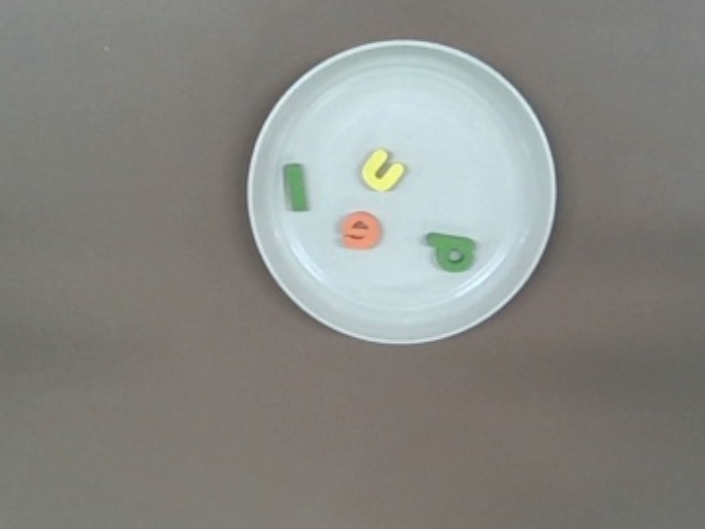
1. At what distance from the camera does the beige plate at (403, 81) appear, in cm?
The beige plate at (403, 81) sits about 49.1 centimeters away.
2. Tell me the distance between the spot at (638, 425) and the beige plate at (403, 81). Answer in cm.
That's roughly 29.9 centimeters.
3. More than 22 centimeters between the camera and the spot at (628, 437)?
Yes.
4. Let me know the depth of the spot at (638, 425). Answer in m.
Depth: 0.550 meters.
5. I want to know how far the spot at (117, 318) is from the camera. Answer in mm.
Roughly 554 millimeters.
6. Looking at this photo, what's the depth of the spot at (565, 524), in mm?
Roughly 575 millimeters.
